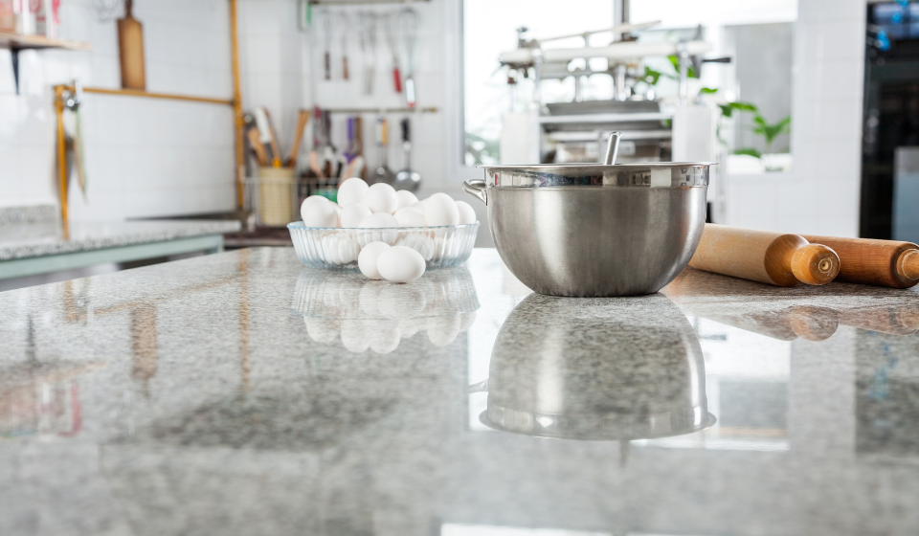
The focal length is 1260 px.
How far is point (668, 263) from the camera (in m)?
1.406
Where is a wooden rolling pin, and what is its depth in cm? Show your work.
Pixel: (764, 256)
Endpoints: (697, 248), (839, 267)
Apparent span = √((839 − 697)² + (267 − 248)²) = 143 px
Real span ≈ 16.8 cm
Distance = focal length × real span / apparent span = 1260 × 16.8 / 143 = 148.0 cm
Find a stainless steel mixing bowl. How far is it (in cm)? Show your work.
Pixel: (594, 222)
Endpoints: (489, 224), (704, 222)
Apparent span = √((704 − 489)² + (224 − 222)²) = 215 px
Real span ≈ 23.7 cm
Distance = focal length × real span / apparent span = 1260 × 23.7 / 215 = 138.9 cm
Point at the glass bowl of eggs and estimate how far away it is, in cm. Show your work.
Pixel: (383, 224)
Endpoints: (287, 226), (477, 226)
Apparent span = 477 − 287 = 190 px
Real span ≈ 25.0 cm
Distance = focal length × real span / apparent span = 1260 × 25.0 / 190 = 165.8 cm
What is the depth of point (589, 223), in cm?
136.8
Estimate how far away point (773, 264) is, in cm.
146.6
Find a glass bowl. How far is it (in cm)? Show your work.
Pixel: (354, 238)
Endpoints: (295, 244), (475, 242)
Apparent span = √((475 − 295)² + (244 − 242)²) = 180 px
Real span ≈ 23.5 cm
Distance = focal length × real span / apparent span = 1260 × 23.5 / 180 = 164.5 cm
